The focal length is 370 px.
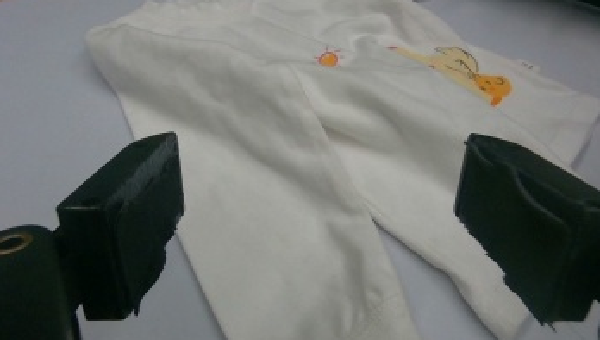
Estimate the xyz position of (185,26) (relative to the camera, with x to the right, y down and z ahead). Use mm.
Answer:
(-92, -114, 294)

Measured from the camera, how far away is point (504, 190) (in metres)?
0.084

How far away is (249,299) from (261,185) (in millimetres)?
64

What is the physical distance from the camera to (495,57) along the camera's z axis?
32.4cm

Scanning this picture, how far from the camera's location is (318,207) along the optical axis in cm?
19.5

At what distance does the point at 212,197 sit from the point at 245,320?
0.066 metres

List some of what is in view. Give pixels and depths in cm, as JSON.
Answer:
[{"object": "sleeve", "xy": [290, 247], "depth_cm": 18.0}]

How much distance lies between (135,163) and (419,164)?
175 millimetres

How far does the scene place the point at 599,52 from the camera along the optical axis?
0.361 meters

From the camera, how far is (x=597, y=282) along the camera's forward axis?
0.234 ft

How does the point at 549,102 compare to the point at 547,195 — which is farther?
the point at 549,102

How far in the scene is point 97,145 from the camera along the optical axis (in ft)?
0.687

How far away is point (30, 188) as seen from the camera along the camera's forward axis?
0.185 m

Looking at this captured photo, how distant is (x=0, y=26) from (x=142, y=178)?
30.2cm

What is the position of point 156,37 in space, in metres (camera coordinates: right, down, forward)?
(-0.088, -0.082, 0.226)

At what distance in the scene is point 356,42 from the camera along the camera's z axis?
0.314m

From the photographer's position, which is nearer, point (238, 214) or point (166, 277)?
point (166, 277)

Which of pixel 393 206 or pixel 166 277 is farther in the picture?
pixel 393 206
